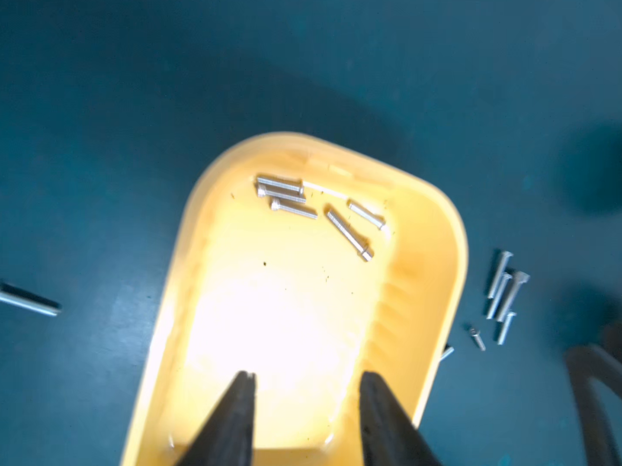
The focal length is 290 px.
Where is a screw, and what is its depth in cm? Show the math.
Location: (337, 219)
Endpoints: (327, 207), (371, 258)
Span in the image = sqrt((371 - 327)^2 + (258 - 207)^2) = 67 px
Physical span ≈ 5.0 cm
Depth = focal length * physical span / span in the image = 290 * 5.0 / 67 = 21.6 cm
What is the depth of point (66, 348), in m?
0.181
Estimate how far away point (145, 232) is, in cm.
18.4
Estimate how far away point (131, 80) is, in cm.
17.1
